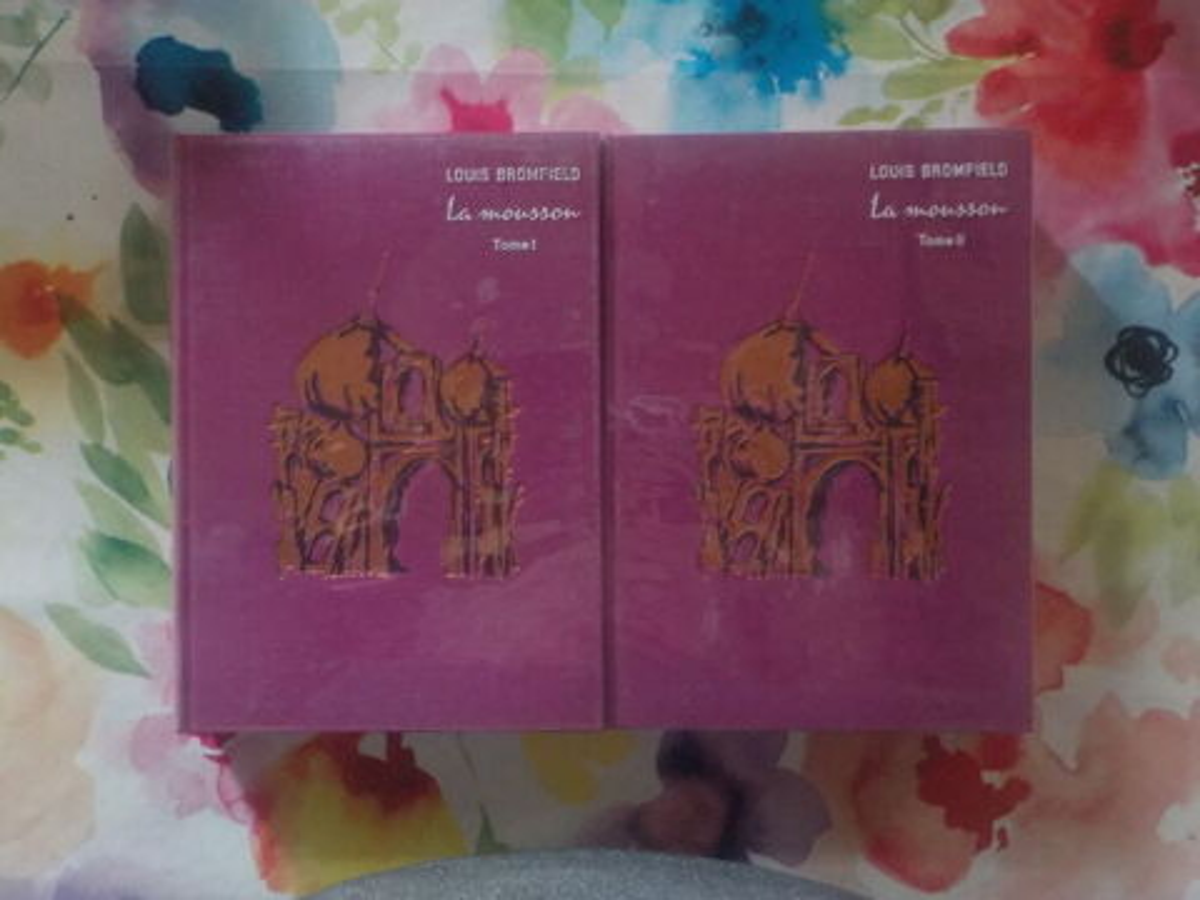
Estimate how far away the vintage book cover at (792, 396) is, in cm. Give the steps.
Endpoints: (817, 134), (817, 728)
Physical size ~ 21.1 cm
Size in the image = 728 - 134 = 594 px
Focal length ~ 1040 px
Distance from the camera = focal length * physical size / size in the image = 1040 * 21.1 / 594 = 36.9 cm
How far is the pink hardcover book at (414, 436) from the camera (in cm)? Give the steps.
Endpoints: (387, 135), (387, 729)
Physical size ~ 21.0 cm
Size in the image = 729 - 135 = 594 px
Distance from the camera = focal length * physical size / size in the image = 1040 * 21.0 / 594 = 36.8 cm
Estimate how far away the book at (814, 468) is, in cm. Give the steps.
Endpoints: (814, 132), (814, 729)
Physical size ~ 21.1 cm
Size in the image = 729 - 132 = 597 px
Distance from the camera = focal length * physical size / size in the image = 1040 * 21.1 / 597 = 36.8 cm
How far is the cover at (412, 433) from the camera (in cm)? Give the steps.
Endpoints: (387, 135), (387, 731)
Physical size ~ 21.1 cm
Size in the image = 731 - 135 = 596 px
Distance from the camera = focal length * physical size / size in the image = 1040 * 21.1 / 596 = 36.8 cm
